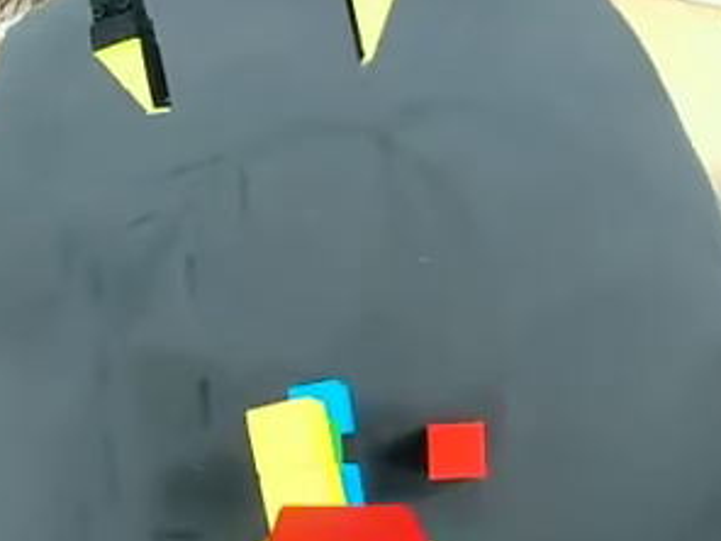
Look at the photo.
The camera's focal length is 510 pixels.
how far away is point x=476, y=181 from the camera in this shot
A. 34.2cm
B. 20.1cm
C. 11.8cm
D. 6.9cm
A. 34.2cm
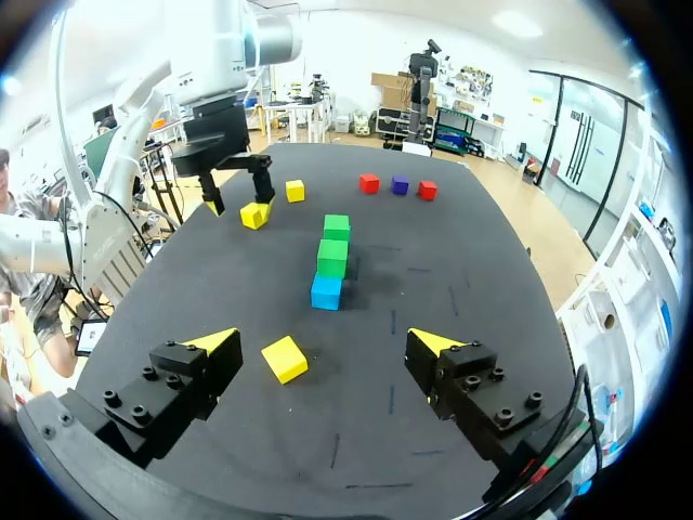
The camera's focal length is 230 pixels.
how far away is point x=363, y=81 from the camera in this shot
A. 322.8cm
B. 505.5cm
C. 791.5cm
A. 322.8cm
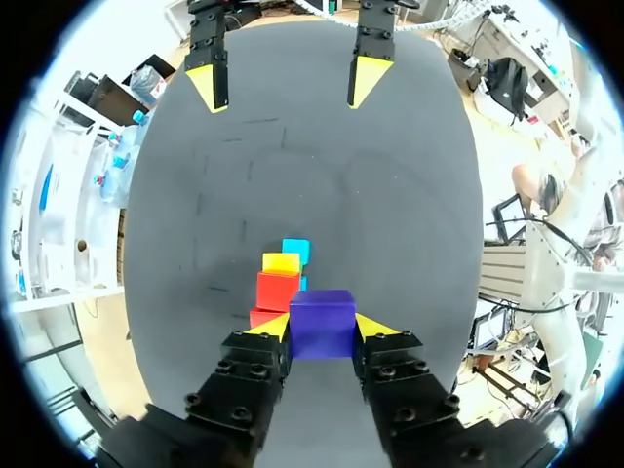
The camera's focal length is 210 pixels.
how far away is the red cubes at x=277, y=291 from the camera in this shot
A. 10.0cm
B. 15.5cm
B. 15.5cm
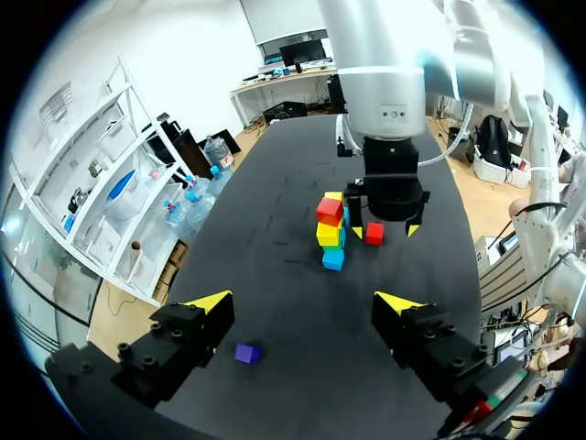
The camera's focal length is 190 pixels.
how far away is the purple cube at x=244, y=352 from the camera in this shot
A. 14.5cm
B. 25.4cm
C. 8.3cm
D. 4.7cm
B. 25.4cm
